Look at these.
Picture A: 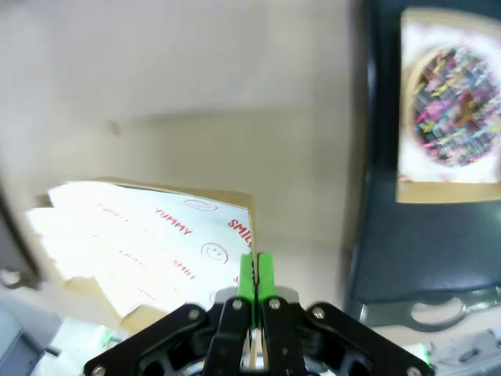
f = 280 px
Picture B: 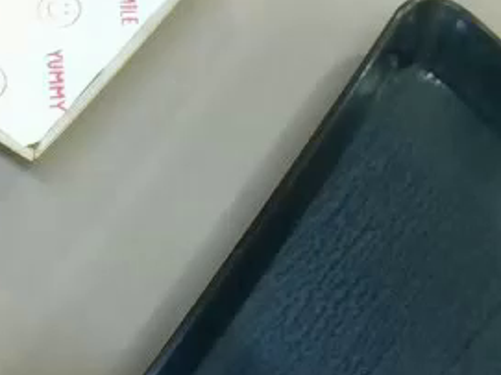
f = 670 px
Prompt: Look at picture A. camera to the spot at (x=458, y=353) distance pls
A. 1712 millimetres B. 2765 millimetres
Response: A. 1712 millimetres

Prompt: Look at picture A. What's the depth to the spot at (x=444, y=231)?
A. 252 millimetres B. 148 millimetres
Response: A. 252 millimetres

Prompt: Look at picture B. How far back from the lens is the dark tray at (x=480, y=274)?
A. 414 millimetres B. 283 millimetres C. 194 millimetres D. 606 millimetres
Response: B. 283 millimetres

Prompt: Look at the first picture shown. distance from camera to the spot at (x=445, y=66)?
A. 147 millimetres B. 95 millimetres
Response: A. 147 millimetres

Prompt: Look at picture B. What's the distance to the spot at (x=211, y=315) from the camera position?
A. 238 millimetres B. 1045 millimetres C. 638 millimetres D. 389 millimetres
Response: A. 238 millimetres

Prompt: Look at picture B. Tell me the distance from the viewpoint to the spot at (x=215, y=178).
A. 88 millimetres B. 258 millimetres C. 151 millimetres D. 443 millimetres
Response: B. 258 millimetres

